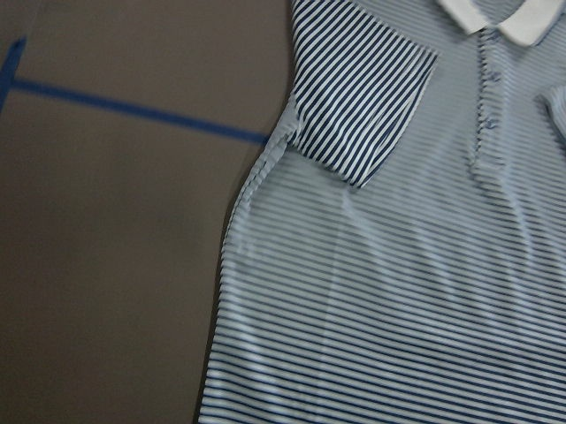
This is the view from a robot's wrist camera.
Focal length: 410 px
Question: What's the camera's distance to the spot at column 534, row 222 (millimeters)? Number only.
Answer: 380

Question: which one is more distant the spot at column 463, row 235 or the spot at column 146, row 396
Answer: spot at column 463, row 235

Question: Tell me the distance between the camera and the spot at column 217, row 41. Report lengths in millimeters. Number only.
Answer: 350

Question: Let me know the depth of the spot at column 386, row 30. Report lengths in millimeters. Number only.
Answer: 386

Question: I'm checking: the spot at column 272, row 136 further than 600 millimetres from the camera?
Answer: No

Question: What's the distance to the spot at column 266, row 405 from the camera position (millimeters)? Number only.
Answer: 296

